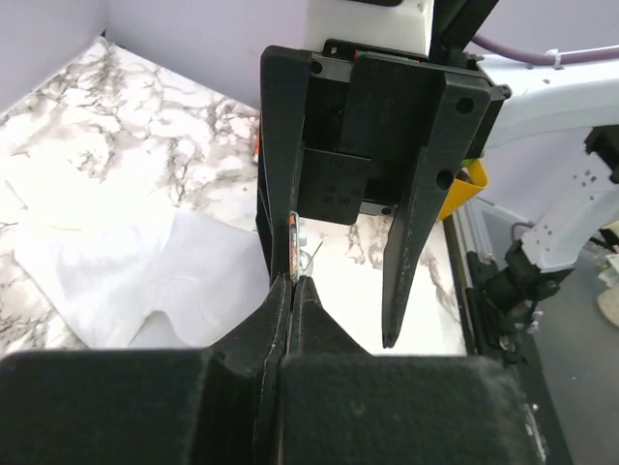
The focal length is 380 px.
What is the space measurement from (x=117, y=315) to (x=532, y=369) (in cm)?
61.7

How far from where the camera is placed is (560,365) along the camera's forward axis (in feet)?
2.125

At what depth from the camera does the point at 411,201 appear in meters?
0.174

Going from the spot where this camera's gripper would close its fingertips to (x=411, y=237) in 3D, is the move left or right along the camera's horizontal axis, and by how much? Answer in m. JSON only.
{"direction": "right", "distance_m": 0.052}

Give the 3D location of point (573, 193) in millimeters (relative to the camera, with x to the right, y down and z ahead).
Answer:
(322, -54, 462)

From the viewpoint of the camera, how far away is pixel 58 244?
0.404 meters

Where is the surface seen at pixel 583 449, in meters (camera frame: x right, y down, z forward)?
(0.402, 0.313, 0.555)

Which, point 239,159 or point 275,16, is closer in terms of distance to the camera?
point 239,159

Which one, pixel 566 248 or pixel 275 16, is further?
pixel 275 16

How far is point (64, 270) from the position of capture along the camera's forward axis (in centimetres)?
39.0

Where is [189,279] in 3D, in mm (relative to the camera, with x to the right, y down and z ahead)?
(-145, 50, 446)

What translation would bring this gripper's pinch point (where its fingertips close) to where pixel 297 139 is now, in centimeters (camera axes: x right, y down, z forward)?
(0.0, -6.3, 2.2)

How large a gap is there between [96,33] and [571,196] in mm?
784

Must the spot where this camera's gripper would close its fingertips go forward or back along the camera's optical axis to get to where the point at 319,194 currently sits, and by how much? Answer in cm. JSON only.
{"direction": "forward", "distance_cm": 6.9}

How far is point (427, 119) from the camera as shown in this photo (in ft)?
0.569

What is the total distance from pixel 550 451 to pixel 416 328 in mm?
247

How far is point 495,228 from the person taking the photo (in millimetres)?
843

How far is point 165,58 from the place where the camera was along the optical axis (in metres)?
0.721

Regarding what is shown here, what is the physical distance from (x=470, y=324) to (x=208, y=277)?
16.74 inches

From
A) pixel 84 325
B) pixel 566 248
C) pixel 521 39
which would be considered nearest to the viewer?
pixel 84 325

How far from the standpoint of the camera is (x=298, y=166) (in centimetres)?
17.6

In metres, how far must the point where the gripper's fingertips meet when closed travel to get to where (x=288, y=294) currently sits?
0.029

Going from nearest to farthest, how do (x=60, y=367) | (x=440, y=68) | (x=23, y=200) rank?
1. (x=60, y=367)
2. (x=440, y=68)
3. (x=23, y=200)

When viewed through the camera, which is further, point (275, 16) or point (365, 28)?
point (275, 16)

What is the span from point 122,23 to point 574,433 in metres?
1.018

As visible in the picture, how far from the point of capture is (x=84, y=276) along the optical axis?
39.6 cm
